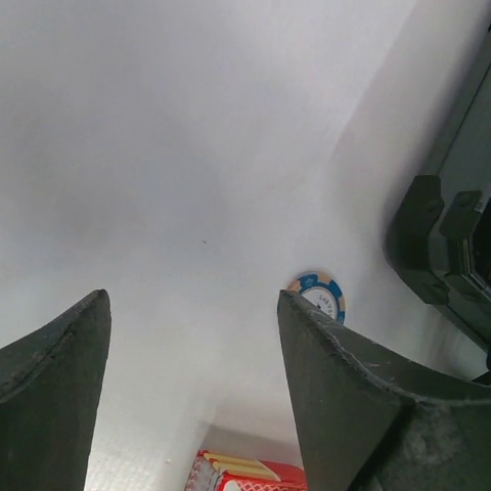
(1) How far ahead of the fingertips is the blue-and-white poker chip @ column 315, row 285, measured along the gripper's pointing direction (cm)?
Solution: ~4.1 centimeters
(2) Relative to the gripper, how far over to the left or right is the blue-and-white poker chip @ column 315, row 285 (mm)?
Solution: right: 59 millimeters
